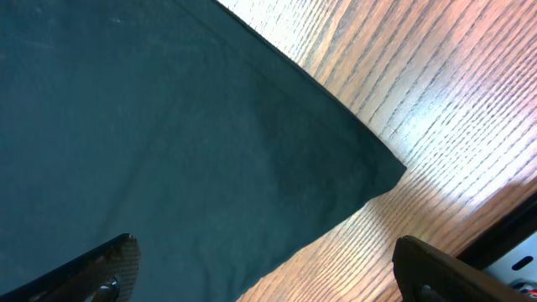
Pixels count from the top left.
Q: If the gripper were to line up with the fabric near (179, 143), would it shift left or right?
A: left
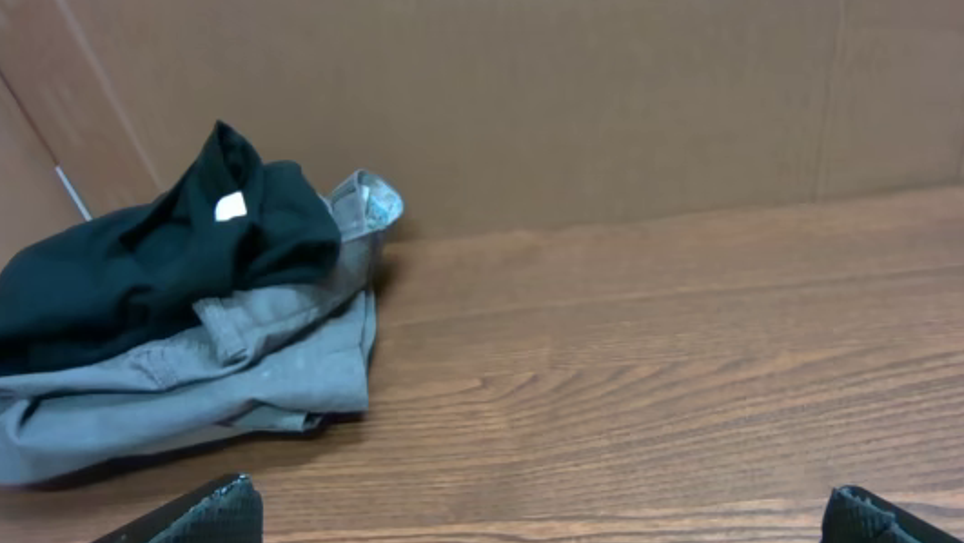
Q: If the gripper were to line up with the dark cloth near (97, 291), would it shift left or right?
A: left
